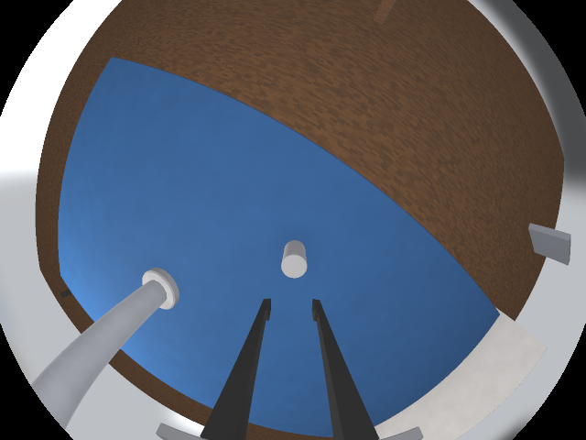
Query: Of the point at column 498, row 233 and the cylinder at column 294, row 259, which sits deeper in the scene?
Result: The point at column 498, row 233.
Query: Of the point at column 401, row 32 and the point at column 140, row 83, which sits deeper in the scene?
Result: The point at column 401, row 32.
Query: Of the point at column 241, row 149 and the point at column 204, row 399, which sits deeper in the scene?
Result: The point at column 204, row 399.
Query: Could you estimate how far the point at column 83, row 211 is from the camera? No need to be exact.
Result: 12 in.
Query: How far from the camera would you say the point at column 239, row 248 is? No need to be exact.
Result: 12 in.
